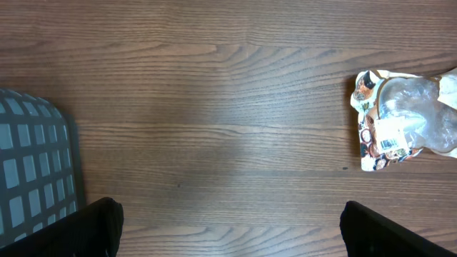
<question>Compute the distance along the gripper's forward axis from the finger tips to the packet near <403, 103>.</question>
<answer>The remaining forward travel before the fingers are even with the packet near <403, 103> is 0.226 meters.</answer>
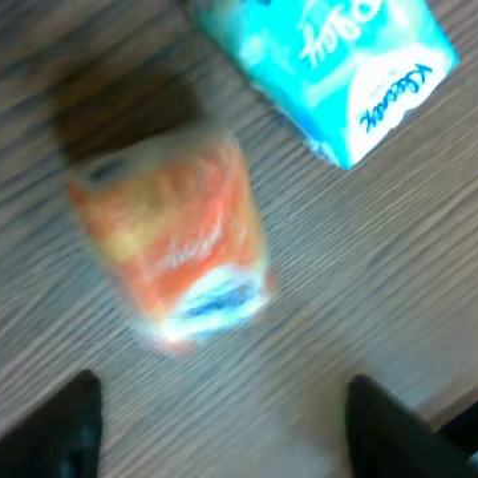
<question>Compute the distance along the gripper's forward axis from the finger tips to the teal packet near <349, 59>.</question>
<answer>The remaining forward travel before the fingers are even with the teal packet near <349, 59> is 0.065 meters.</answer>
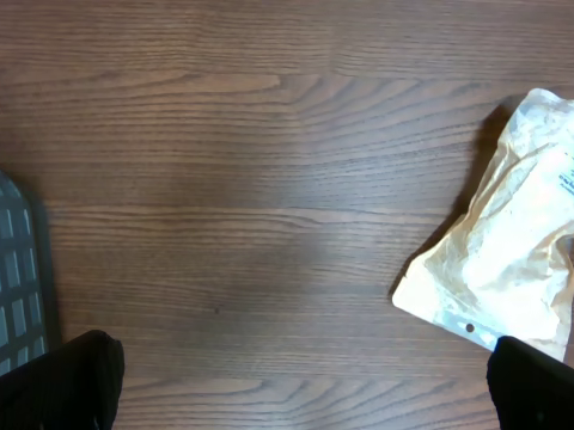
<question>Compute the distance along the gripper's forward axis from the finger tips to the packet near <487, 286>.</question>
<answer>The remaining forward travel before the fingers are even with the packet near <487, 286> is 0.201 meters.</answer>
